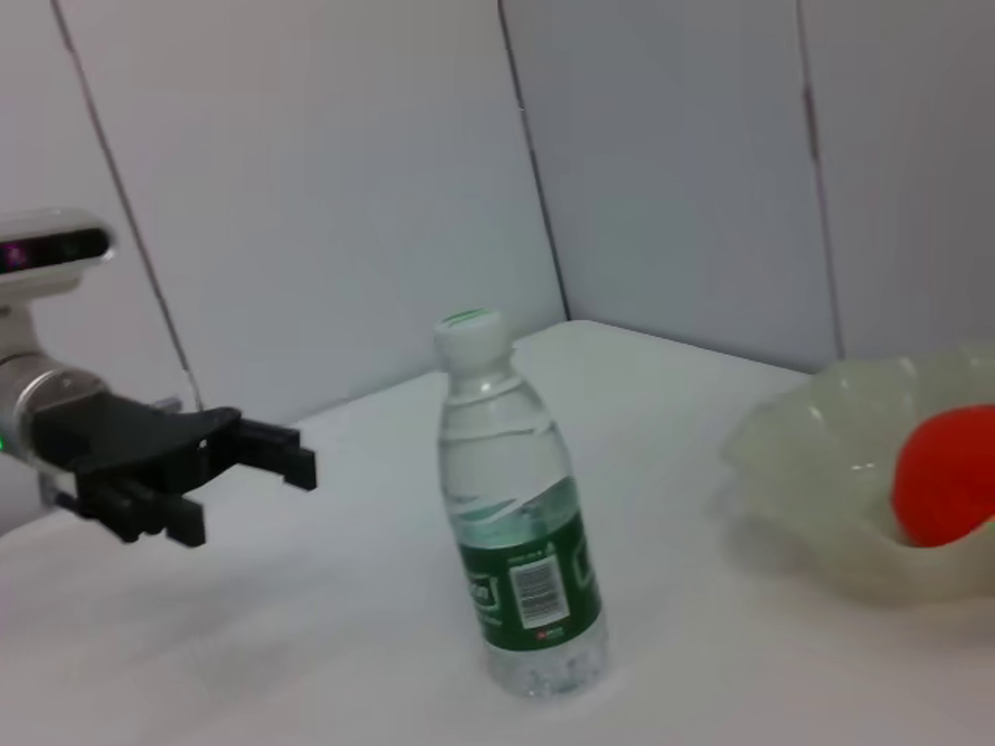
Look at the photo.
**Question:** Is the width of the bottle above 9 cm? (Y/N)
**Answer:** N.

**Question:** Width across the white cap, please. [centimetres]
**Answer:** 3.1

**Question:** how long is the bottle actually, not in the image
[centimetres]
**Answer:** 18.2

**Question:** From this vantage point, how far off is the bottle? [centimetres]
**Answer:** 40.4

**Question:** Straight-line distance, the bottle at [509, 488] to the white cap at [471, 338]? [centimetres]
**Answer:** 6.7

